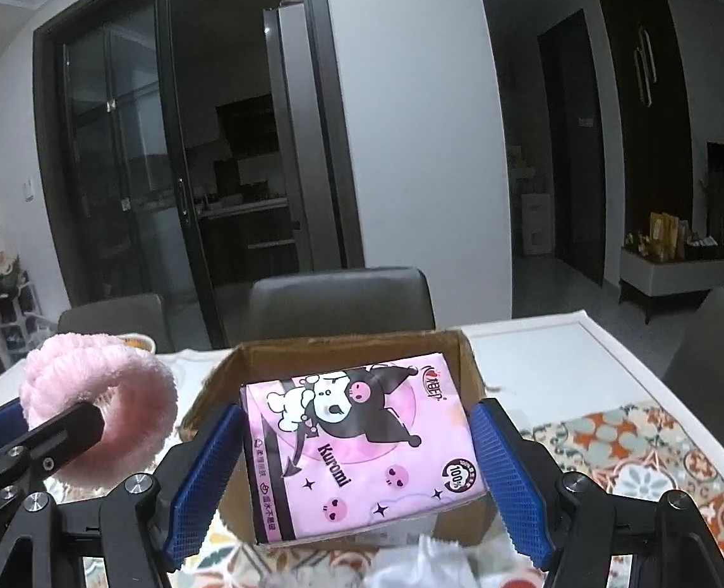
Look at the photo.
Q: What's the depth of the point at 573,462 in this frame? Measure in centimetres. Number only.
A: 34.7
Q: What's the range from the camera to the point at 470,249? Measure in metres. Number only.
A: 1.452
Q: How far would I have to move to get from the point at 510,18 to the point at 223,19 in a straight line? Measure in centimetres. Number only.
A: 254.9
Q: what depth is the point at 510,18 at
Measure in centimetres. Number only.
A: 277.1
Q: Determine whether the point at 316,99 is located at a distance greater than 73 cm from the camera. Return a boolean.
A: true
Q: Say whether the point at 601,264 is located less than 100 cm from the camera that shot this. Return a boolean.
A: false
